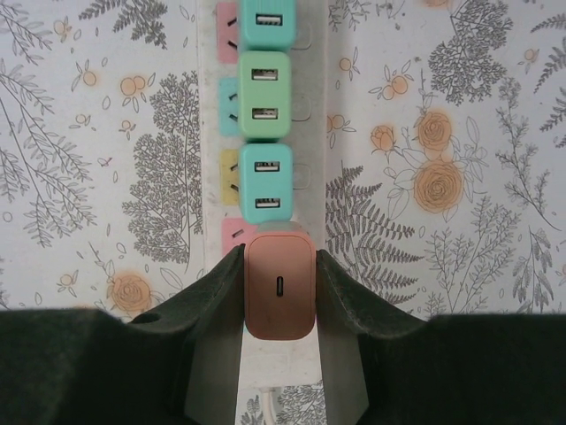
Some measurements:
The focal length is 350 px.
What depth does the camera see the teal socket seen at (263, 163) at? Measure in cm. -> About 16.4 cm
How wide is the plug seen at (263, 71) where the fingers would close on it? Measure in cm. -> About 2.5 cm
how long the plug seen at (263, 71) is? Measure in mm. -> About 39 mm
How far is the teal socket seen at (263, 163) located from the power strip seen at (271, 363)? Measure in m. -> About 0.144 m
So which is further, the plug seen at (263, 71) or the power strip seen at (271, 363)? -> The power strip
